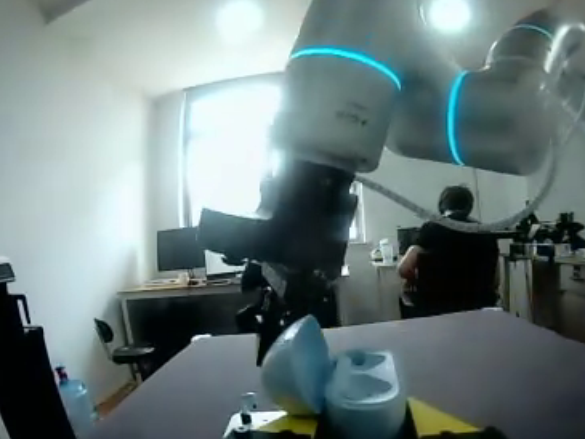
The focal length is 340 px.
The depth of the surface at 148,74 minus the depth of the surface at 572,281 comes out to 1.3 metres.
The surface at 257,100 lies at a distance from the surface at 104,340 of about 2.3 metres.
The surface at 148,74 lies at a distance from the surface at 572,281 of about 3.5 metres.
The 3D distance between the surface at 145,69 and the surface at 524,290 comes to 3.5 metres.
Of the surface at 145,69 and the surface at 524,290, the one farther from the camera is the surface at 145,69.
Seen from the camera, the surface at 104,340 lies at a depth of 1.6 metres.
